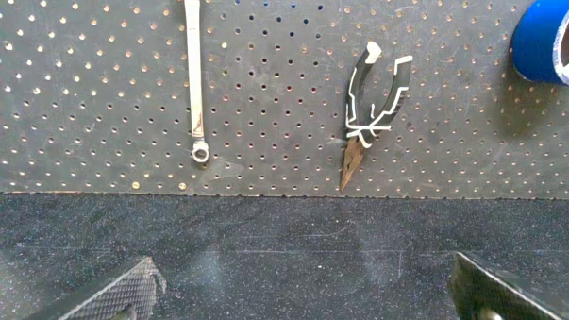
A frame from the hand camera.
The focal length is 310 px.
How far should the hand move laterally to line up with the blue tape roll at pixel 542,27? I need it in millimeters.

For the blue tape roll at pixel 542,27: 214mm to the right.

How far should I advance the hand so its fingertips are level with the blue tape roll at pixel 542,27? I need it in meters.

0.252m.

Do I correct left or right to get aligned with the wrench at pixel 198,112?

Left, no doubt.

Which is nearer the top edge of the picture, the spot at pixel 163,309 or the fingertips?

The fingertips are nearer the top of the picture than the spot at pixel 163,309.

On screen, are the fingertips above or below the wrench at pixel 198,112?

The fingertips appear below the wrench at pixel 198,112 in the image.

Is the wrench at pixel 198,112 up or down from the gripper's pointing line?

For pointing at the wrench at pixel 198,112, the required vertical shift in the tool frame is down.

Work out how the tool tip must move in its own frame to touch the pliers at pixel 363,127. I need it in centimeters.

The TCP reaches the pliers at pixel 363,127 after a tool-frame translation of 5.7cm to the right, 4.1cm down and 24.3cm forward.

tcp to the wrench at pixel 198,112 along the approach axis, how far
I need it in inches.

9.0in along the approach axis.

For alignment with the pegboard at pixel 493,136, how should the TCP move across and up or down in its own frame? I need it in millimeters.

The in-plane displacement from the gripper axis to the pegboard at pixel 493,136 amounts to 218mm to the right and 61mm down.

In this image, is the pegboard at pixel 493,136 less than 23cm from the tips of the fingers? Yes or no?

no

